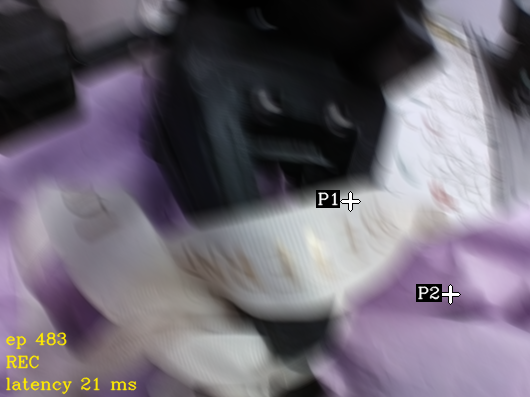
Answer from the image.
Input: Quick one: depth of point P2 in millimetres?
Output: 74 mm
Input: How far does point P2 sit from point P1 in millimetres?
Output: 53 mm
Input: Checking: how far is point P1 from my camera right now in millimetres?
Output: 61 mm
